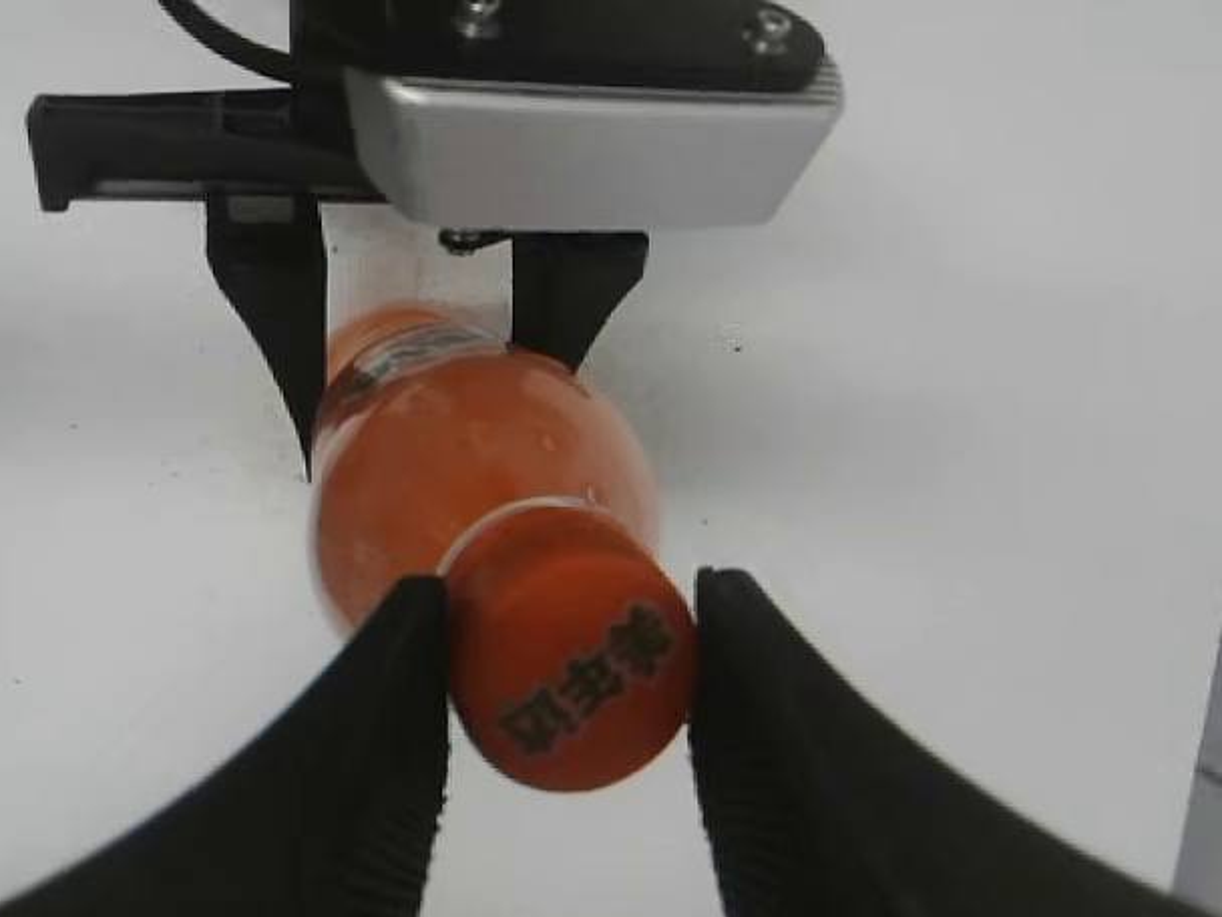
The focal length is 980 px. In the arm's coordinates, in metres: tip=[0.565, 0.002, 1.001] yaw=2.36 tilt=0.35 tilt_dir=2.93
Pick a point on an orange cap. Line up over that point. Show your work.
Orange cap: at (573, 670)
Going straight down, the gripper lands at: (574, 652)
Error right in the image ~ -0.004 m
Error up in the image ~ 0.002 m
Image right, in the arm's axes = (cos(yaw), sin(yaw)) = (cos(2.36), sin(2.36)) = (-0.710, 0.704)
Image up, in the arm's axes = (-sin(yaw), cos(yaw)) = (-0.704, -0.710)
Move = error right * image right + error up * image up = -0.004 * (-0.710, 0.704) + 0.002 * (-0.704, -0.710) = (0.001, -0.004) m
Target = tip + move = (0.565, 0.002) + (0.001, -0.004) = (0.566, -0.002) m
Distance to move = sqrt(0.001**2 + (-0.004)**2) = 0.004 m
Lined up already (within 0.02 m)? 0.004 < 0.02, so yes
